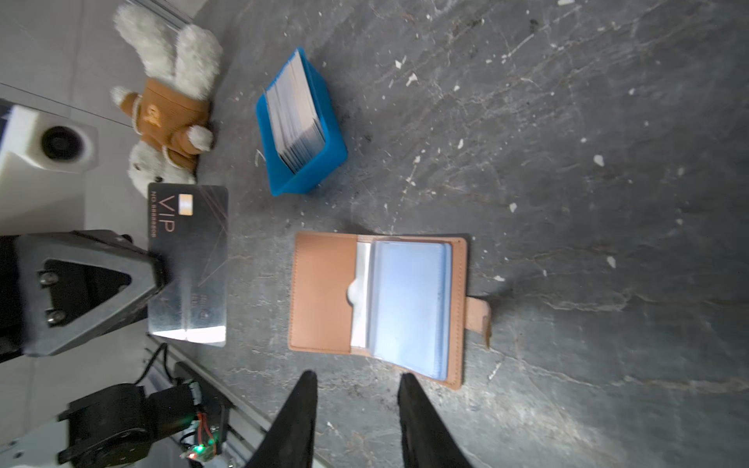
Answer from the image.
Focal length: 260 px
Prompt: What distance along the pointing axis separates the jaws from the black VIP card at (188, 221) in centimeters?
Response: 7.7 cm.

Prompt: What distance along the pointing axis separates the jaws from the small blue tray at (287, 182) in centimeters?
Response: 22.6 cm.

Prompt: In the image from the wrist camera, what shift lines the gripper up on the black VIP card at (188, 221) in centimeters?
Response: 9.6 cm left, then 2.6 cm up.

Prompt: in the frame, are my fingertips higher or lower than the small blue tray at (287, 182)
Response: Lower.

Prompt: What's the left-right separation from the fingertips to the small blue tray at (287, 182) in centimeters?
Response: 7.7 cm left.

